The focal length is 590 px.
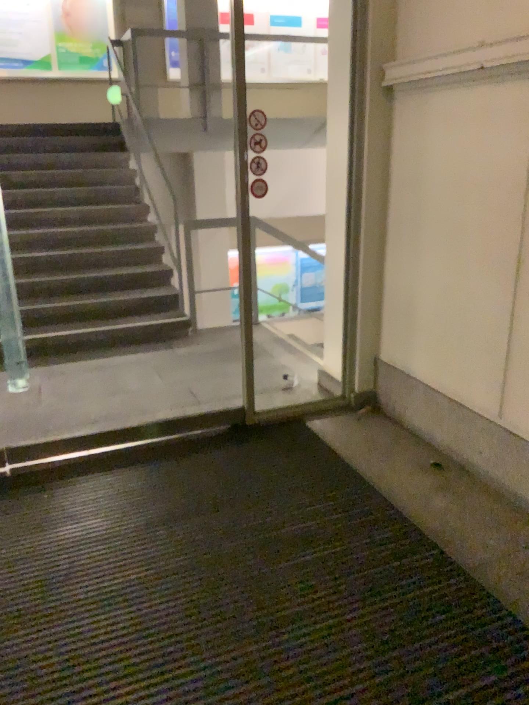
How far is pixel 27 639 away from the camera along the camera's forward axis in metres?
1.88

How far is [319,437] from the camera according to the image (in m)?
3.16

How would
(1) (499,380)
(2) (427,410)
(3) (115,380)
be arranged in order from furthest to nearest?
(3) (115,380) → (2) (427,410) → (1) (499,380)

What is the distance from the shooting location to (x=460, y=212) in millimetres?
2613

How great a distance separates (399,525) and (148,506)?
1.06 metres

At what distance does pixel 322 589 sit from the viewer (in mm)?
2055

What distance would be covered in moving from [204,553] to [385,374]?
5.28ft

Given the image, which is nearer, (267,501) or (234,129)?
(267,501)

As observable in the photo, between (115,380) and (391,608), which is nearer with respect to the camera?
(391,608)

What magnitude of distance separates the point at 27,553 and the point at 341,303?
2054 mm

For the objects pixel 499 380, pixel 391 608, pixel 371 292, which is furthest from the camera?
pixel 371 292

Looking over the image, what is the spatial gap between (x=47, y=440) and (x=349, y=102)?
2362mm

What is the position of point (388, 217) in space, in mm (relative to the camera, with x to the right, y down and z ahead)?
(668, -680, 3158)

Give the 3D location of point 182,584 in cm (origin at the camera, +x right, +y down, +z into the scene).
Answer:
(-29, 85, 210)

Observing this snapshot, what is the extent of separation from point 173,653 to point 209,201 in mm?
3821

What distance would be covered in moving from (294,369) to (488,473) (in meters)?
1.77

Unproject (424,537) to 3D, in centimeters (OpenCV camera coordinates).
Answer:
(63, 75, 232)

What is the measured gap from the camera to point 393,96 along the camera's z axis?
296 centimetres

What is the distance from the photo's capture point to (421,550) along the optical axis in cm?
224

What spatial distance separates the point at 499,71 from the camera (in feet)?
7.53

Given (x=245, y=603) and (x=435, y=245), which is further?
(x=435, y=245)

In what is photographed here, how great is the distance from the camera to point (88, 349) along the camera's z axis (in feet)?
15.5

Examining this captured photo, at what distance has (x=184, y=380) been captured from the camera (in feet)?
13.3
